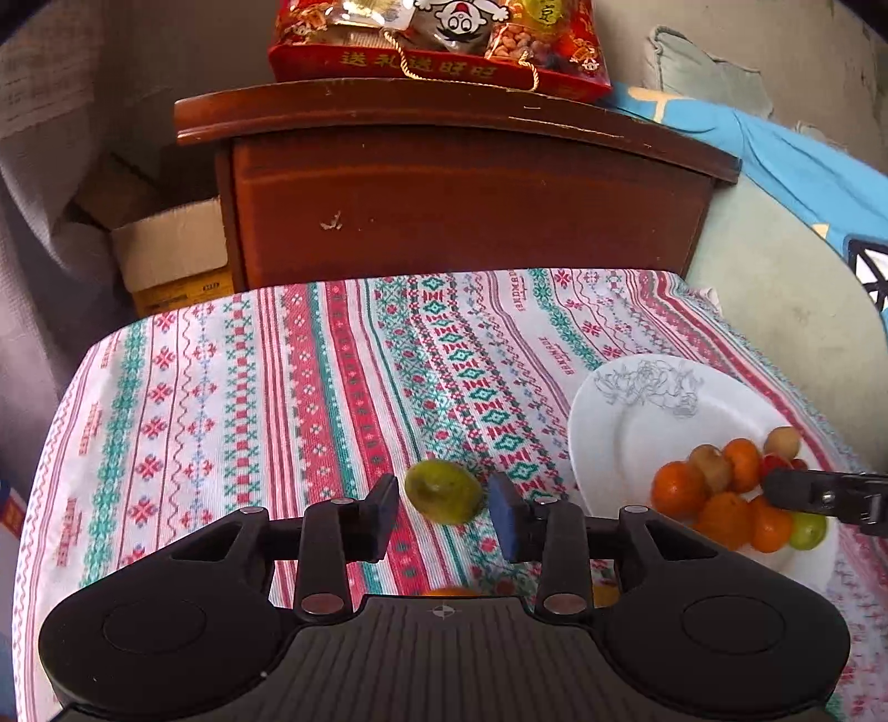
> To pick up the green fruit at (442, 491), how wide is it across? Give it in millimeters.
Approximately 36 mm
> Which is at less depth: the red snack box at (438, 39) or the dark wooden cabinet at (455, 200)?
The dark wooden cabinet
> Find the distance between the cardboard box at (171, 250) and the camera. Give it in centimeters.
Approximately 33.4 cm
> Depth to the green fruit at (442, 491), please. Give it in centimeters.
Approximately 17.2 cm
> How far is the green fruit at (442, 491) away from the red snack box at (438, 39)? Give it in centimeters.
Approximately 46.6 cm
